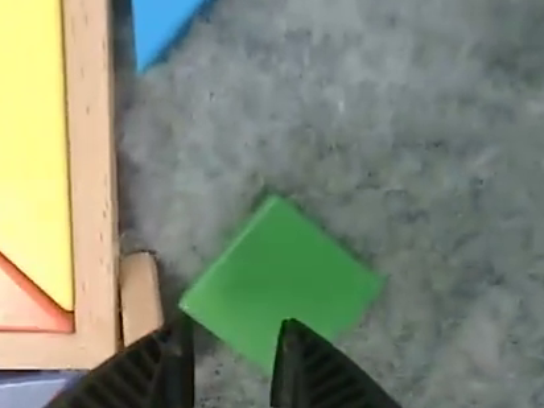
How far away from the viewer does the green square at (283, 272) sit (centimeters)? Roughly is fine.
Roughly 14 cm.

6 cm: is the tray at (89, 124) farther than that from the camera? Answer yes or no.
Yes.

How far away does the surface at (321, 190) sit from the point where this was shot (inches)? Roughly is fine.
Roughly 6 in.

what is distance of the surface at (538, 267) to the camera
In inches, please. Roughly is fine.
Roughly 6 in.

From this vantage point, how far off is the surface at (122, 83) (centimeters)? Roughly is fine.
Roughly 14 cm.

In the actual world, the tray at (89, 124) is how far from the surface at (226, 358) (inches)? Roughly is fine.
Roughly 3 in.

